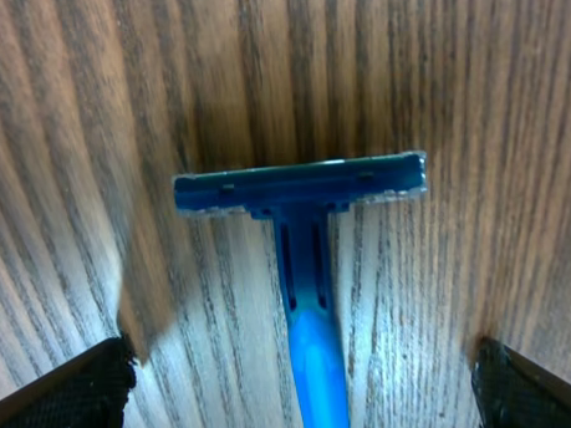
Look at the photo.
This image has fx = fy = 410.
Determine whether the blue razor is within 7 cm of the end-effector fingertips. Yep
